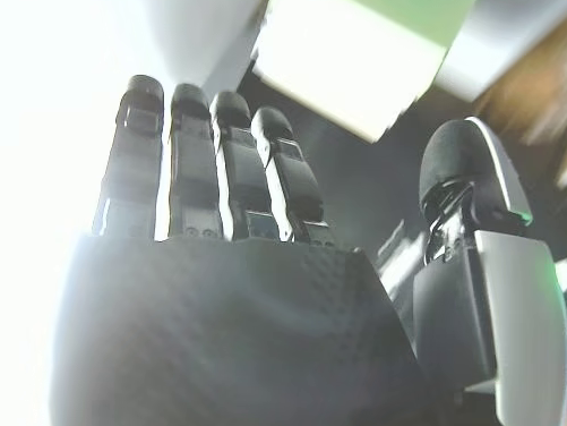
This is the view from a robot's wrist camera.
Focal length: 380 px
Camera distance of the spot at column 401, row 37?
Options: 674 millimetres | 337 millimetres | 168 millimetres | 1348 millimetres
337 millimetres

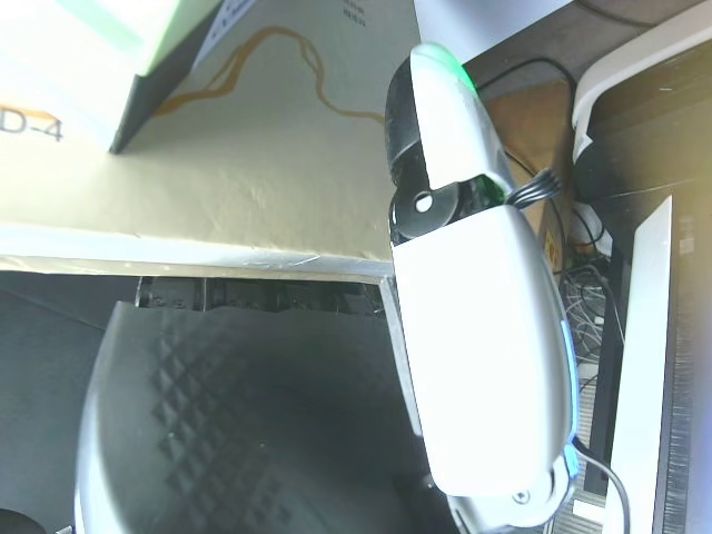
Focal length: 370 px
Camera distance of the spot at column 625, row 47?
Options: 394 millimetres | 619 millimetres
619 millimetres

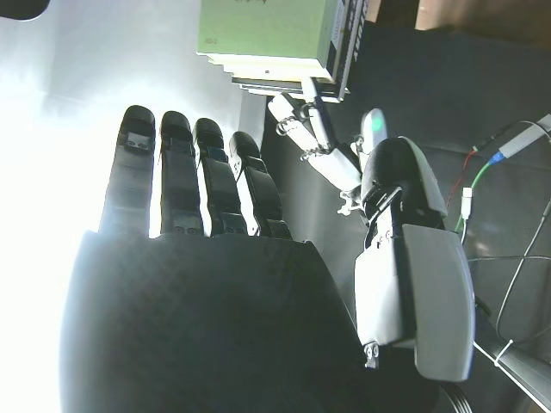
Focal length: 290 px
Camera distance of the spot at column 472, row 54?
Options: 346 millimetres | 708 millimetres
708 millimetres

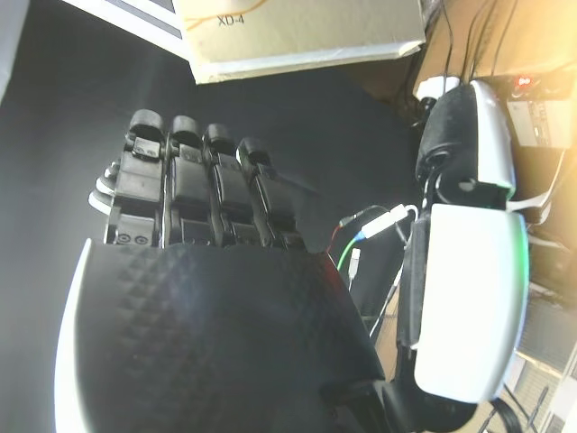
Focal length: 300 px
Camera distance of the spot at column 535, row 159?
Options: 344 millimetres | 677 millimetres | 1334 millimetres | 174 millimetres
677 millimetres

